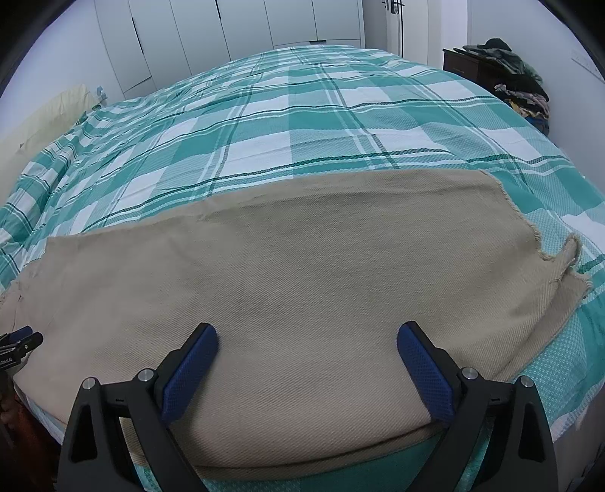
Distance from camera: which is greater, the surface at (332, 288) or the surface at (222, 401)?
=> the surface at (332, 288)
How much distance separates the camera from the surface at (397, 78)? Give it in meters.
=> roughly 0.348 m
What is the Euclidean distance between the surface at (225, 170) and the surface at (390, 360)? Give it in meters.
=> roughly 0.224 m
